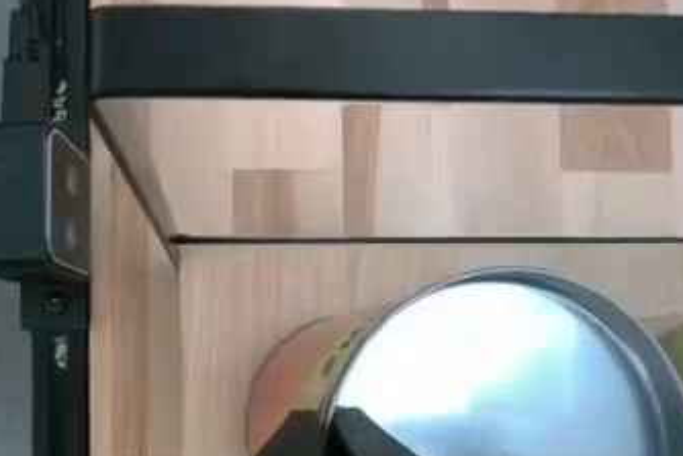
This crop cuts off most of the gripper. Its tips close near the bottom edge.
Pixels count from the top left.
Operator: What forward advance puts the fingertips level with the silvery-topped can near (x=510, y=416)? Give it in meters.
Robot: 0.013
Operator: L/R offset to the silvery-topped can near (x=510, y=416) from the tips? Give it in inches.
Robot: 1.4 to the right
